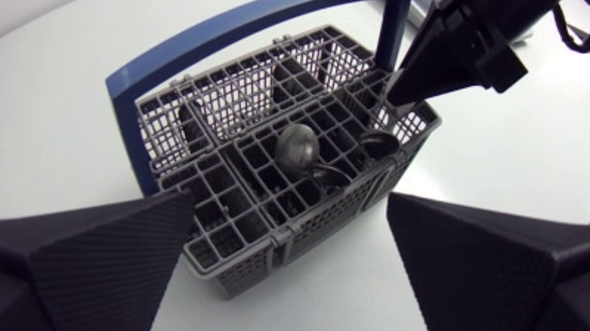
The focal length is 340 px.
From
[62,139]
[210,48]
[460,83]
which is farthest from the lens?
[62,139]

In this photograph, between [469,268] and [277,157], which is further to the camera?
[277,157]

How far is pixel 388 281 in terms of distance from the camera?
0.990 feet

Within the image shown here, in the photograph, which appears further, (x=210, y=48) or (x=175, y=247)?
(x=210, y=48)

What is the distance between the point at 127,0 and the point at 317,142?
20.60 inches

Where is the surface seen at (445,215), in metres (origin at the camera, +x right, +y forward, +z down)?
(0.039, 0.081, 0.014)

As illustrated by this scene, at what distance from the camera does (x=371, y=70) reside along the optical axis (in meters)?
0.277

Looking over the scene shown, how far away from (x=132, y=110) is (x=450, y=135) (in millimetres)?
377

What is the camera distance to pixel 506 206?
1.146ft

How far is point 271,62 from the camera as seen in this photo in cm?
27.9

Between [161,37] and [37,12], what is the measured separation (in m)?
0.348

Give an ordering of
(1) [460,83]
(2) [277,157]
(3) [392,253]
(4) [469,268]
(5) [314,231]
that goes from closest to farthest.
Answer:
(4) [469,268]
(1) [460,83]
(2) [277,157]
(5) [314,231]
(3) [392,253]

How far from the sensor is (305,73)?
0.269m

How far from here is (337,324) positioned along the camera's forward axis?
0.279 meters

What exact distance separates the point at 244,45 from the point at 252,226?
0.334 meters

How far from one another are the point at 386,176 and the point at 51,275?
24.7cm

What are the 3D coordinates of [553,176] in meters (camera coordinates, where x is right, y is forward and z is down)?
(0.368, 0.376, 0.031)

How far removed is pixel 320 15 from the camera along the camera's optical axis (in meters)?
0.512

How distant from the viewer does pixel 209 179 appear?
0.715 feet

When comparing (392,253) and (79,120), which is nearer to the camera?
(392,253)

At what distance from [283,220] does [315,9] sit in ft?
0.422

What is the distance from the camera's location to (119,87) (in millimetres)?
137

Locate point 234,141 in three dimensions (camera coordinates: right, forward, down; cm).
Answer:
(-4.2, 22.7, -1.6)
